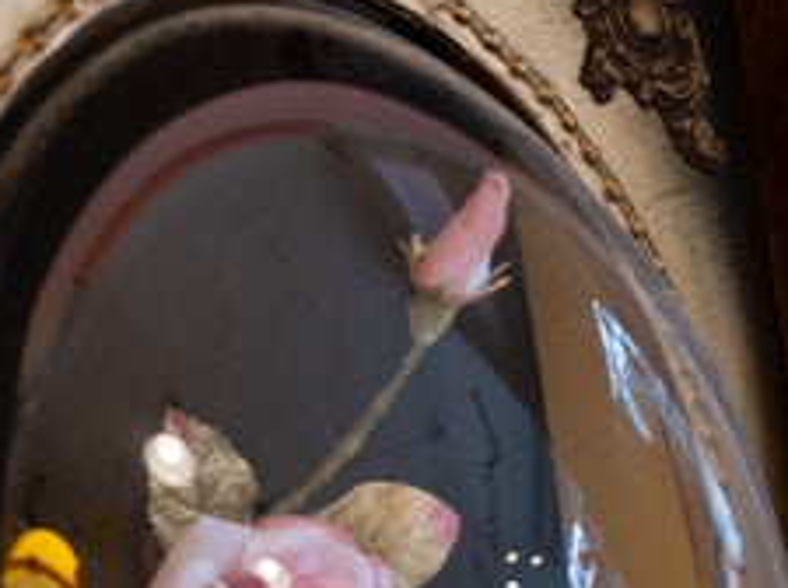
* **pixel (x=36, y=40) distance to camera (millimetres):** 622
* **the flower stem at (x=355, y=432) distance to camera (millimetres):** 624
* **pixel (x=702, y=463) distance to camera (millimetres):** 697
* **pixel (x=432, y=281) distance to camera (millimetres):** 647
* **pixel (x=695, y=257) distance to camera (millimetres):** 751
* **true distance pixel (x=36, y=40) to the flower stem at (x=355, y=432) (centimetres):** 10
